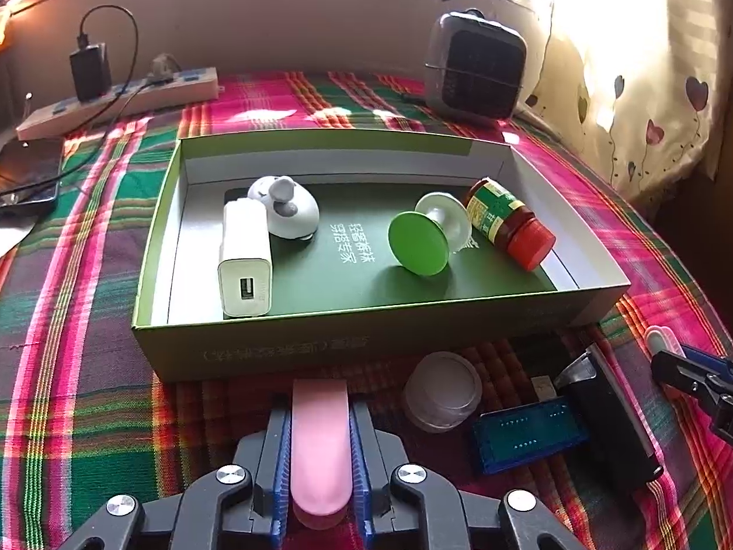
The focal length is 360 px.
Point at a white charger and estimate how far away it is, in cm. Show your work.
Position in the image: (243, 251)
Endpoints: (219, 257), (270, 257)
Size in the image = 270 − 219 = 51 px
Real size ≈ 1.9 cm
Depth = focal length × real size ÷ size in the image = 360 × 1.9 ÷ 51 = 13.4 cm
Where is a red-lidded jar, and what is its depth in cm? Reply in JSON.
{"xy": [509, 224], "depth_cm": 17.6}
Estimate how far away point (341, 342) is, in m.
0.13
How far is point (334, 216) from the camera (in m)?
0.20
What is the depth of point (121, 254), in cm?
17.6
